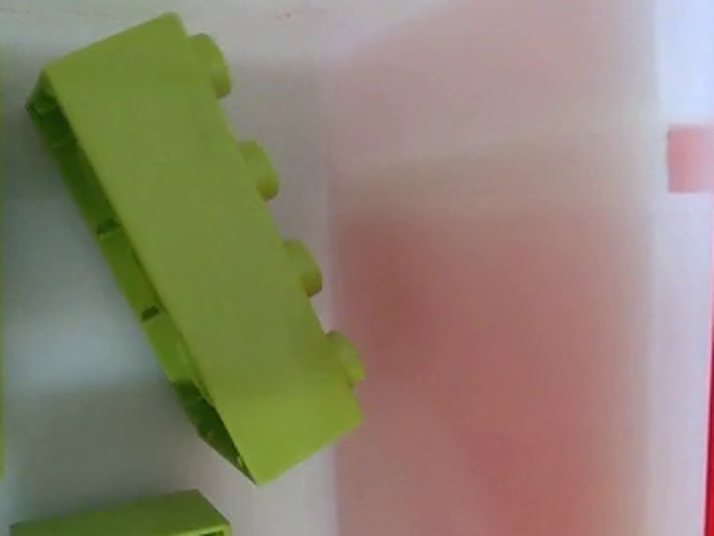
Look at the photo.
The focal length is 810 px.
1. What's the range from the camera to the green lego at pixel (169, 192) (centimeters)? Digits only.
10.5
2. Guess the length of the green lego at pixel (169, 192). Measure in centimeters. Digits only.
6.2
